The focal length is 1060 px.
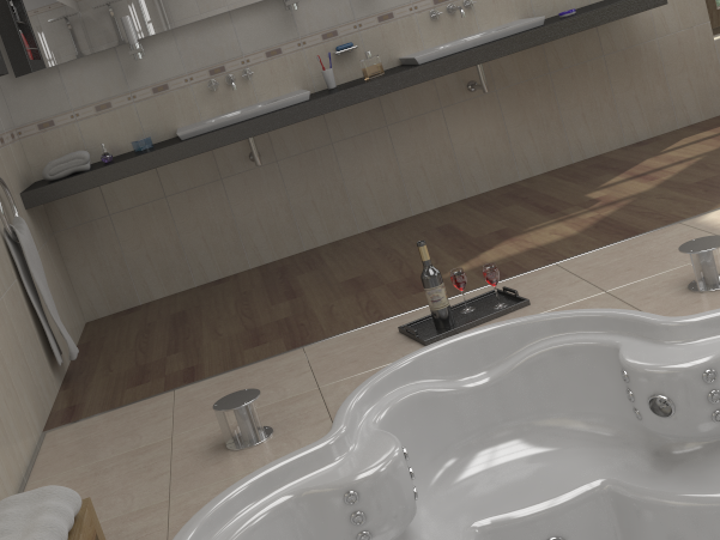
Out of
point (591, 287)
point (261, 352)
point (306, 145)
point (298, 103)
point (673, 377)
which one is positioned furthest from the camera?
point (306, 145)

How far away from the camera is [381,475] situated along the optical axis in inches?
113

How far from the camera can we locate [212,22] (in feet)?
17.4

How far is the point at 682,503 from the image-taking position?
2.98 m

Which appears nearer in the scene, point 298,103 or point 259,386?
point 259,386

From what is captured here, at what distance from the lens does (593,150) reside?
576 cm

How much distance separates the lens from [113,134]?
5.34 metres

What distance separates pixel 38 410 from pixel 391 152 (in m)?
2.43

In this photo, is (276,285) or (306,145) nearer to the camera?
(276,285)

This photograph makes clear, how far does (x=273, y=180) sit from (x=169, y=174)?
540 millimetres

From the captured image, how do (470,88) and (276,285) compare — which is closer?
(276,285)

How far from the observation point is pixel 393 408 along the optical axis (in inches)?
130

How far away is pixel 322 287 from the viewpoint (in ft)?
15.5

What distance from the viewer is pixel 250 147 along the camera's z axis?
521 cm

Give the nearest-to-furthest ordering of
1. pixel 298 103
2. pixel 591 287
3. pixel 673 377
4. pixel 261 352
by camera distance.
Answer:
pixel 673 377 < pixel 591 287 < pixel 261 352 < pixel 298 103

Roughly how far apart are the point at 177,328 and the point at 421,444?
5.80ft

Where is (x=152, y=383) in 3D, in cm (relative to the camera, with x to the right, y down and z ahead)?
(-80, 44, 406)

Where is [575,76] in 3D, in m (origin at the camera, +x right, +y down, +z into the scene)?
(1.14, -1.03, 5.66)

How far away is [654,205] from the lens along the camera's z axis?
4.43 m

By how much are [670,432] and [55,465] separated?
193cm

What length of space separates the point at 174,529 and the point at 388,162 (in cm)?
318

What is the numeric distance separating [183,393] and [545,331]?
1.31m

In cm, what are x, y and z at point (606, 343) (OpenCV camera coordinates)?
(75, 22, 328)
